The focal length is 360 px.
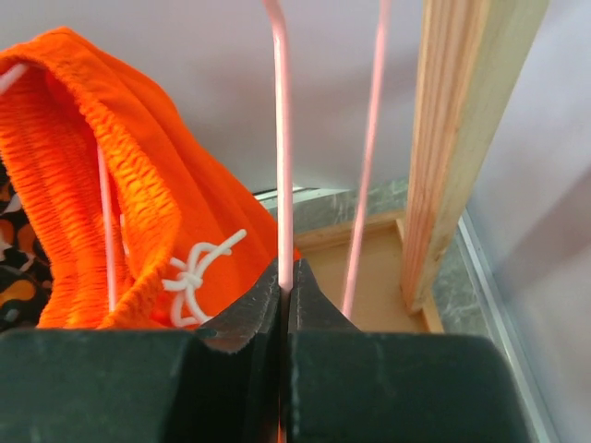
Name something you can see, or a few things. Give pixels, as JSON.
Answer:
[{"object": "hanger", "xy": [279, 138]}]

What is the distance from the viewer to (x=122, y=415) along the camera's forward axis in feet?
0.096

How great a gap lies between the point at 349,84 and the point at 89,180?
298 mm

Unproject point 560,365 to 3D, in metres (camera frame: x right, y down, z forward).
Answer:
(0.286, 0.162, 0.397)

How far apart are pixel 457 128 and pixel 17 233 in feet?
1.108

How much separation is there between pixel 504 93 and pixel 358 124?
37.5 centimetres

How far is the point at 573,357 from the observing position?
368 mm

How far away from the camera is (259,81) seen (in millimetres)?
417

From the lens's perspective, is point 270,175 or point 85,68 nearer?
point 85,68

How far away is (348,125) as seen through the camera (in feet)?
1.596

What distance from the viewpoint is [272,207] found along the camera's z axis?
0.616 m

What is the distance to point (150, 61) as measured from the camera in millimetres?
381

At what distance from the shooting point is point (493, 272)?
525 mm

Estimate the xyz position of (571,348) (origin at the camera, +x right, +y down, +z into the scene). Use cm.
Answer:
(27.5, 13.2, 36.8)

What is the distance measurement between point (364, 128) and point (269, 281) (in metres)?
0.419

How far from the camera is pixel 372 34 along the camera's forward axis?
0.368 m

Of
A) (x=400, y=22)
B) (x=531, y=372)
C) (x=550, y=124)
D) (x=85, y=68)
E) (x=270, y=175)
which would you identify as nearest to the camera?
(x=85, y=68)

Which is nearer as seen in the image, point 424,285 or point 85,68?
point 85,68
